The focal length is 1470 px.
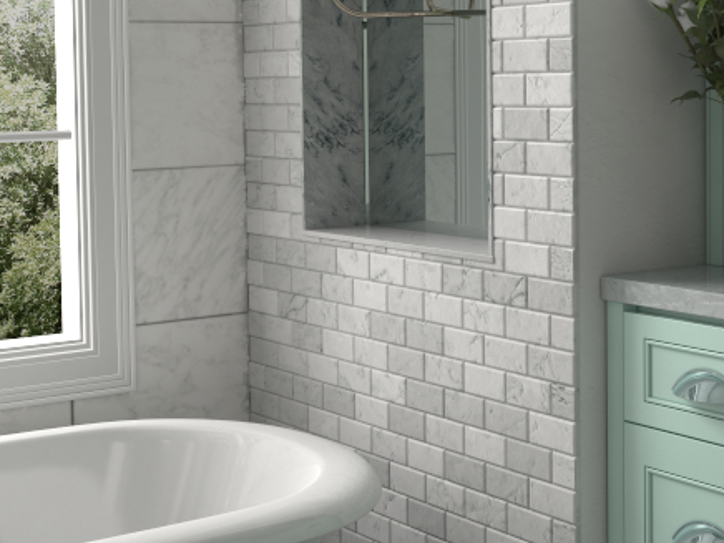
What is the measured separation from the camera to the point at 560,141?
9.30 ft

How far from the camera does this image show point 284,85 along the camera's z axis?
360 cm

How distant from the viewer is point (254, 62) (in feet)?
12.2

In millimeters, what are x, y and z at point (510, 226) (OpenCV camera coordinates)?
(297, -91, 2968)

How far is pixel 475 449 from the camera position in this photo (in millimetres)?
3122

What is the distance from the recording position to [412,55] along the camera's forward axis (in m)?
3.47

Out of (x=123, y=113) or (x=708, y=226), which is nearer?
(x=708, y=226)

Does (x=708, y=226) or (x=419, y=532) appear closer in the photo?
(x=708, y=226)

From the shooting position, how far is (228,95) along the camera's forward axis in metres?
3.74

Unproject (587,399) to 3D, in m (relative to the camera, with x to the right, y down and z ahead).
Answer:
(0.43, 0.24, 2.89)

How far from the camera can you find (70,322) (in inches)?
142

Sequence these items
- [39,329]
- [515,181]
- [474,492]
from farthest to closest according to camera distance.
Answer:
[39,329], [474,492], [515,181]

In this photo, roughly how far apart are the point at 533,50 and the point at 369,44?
2.70ft

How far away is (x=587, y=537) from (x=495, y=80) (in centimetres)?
91

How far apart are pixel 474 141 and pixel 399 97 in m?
0.30

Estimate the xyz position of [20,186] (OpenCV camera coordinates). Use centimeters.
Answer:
(-206, -51, 880)

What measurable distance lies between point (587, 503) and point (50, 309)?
6535 mm

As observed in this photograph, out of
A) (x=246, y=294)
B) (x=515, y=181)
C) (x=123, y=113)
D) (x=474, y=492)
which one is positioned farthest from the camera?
(x=246, y=294)

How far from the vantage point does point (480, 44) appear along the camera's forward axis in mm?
3268

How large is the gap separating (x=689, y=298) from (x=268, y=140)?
1.35 meters

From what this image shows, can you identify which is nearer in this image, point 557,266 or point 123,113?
point 557,266

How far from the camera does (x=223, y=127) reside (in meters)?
3.74

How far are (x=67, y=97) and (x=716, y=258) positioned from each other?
157 centimetres
